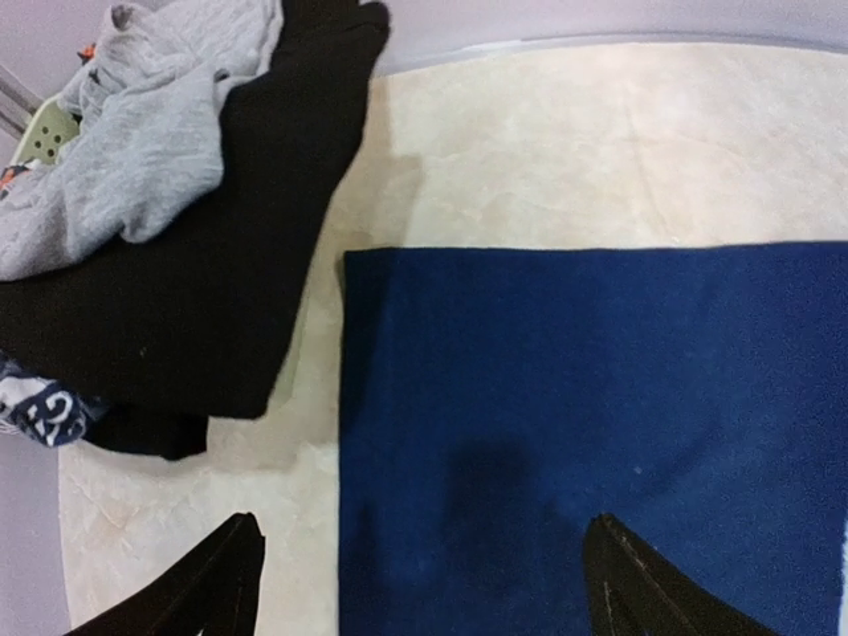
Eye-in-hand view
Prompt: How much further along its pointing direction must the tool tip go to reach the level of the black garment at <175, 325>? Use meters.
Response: About 0.036 meters.

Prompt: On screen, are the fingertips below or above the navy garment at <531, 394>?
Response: In the image, the fingertips are below the navy garment at <531, 394>.

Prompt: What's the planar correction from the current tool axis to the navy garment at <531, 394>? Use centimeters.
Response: The gripper should go 5.0 centimeters right and 3.2 centimeters down.

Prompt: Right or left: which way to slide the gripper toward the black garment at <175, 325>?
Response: The answer is left.

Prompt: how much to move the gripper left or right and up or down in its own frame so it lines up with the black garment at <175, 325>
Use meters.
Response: Move 0.067 meters left and 0.037 meters up.

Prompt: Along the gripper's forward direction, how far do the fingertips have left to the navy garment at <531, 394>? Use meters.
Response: 0.104 meters ahead.

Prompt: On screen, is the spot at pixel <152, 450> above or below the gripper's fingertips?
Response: The spot at pixel <152, 450> appears above the gripper's fingertips in the image.

